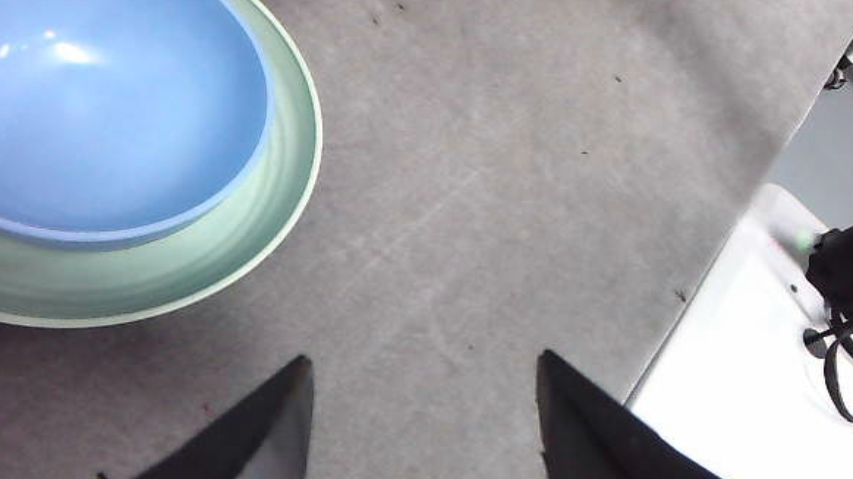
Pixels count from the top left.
### tool tip to the bowl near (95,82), distance please
242 mm.

### How far is it, along the gripper's heading, from the fingertips to the plate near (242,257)?
139 mm.

### teleop check: sideways distance from claw to the plate?
Left 75 mm.

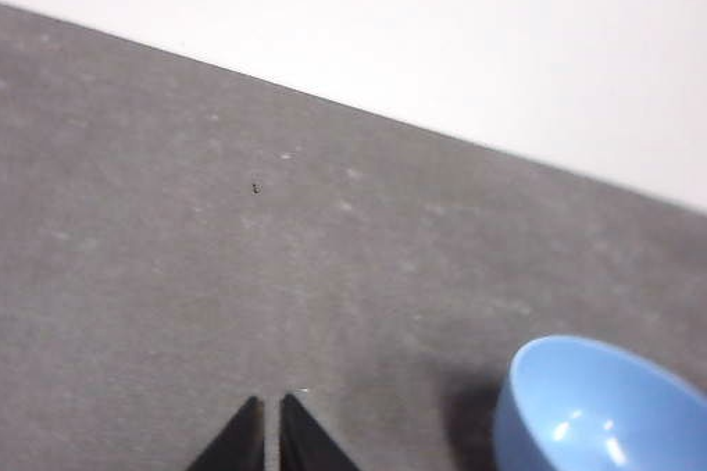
### tool tip to the blue bowl near (609,466), distance please
266 mm.

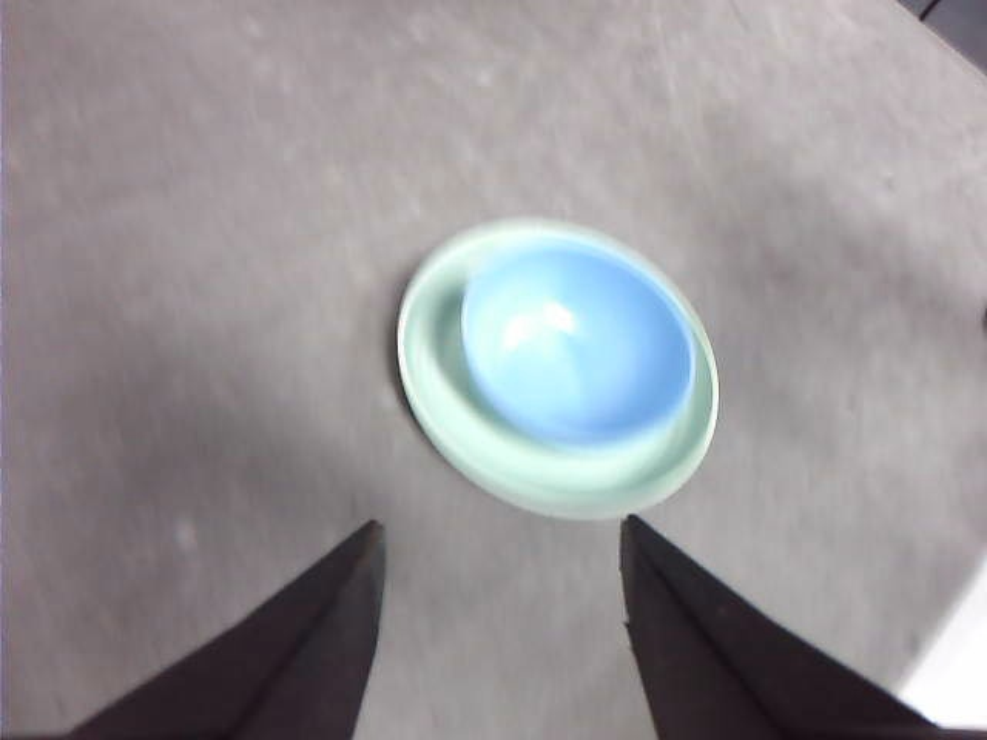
### tool tip to the blue bowl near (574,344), distance please
334 mm.

